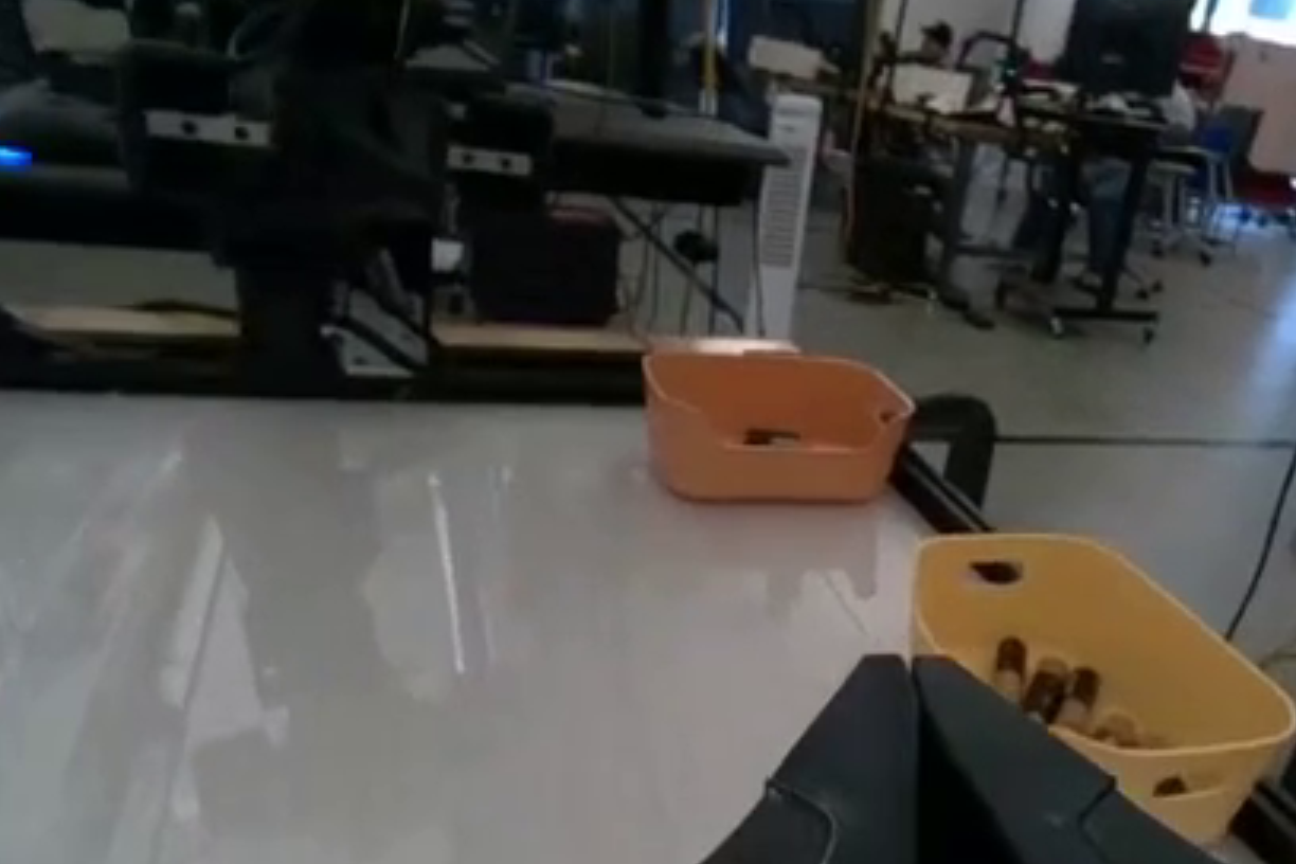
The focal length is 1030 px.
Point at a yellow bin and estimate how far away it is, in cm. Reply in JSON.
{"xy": [1053, 589], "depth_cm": 47.6}
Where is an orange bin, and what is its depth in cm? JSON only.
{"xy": [789, 420], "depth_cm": 67.7}
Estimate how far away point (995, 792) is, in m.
0.073
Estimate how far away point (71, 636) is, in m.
0.398
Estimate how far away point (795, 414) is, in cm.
67.7
